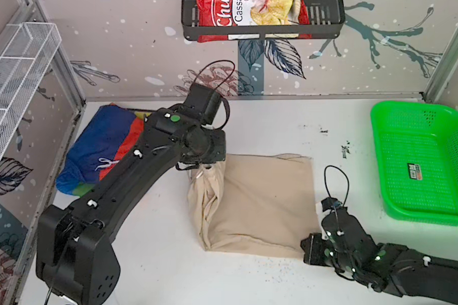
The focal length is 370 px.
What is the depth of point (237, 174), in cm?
100.7
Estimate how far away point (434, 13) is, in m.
1.062
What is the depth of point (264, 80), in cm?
125.4
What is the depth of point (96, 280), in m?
0.463
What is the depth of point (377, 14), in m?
1.072
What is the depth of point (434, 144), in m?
1.116
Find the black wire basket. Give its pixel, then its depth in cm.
(327, 20), 97.2 cm
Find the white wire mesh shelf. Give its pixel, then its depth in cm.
(23, 53), 92.2 cm
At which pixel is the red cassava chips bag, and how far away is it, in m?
(280, 5), 0.909 m
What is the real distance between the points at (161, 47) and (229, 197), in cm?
51.4
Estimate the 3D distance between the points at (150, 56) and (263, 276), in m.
0.729
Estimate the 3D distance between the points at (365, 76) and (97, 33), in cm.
87.8
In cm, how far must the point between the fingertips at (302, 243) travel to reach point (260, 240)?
10.1
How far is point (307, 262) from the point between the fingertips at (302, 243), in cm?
11.0
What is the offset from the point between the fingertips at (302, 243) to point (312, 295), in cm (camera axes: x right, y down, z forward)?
1.6, 10.4, -4.8
